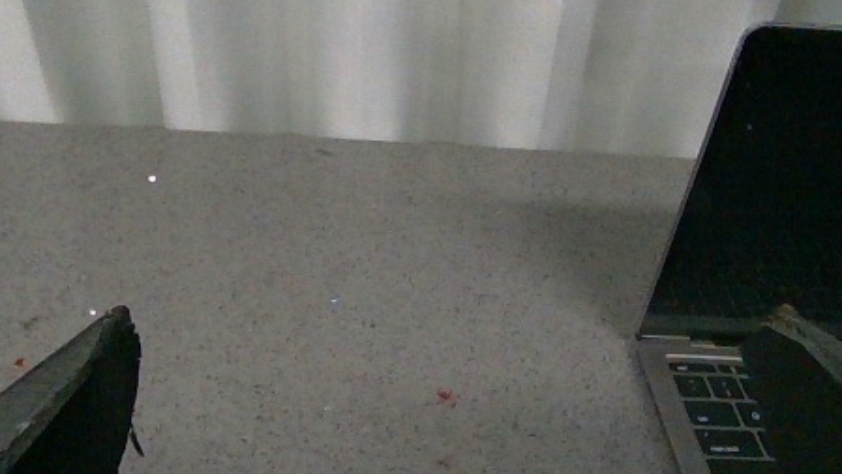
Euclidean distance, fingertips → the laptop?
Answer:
35.6 centimeters.
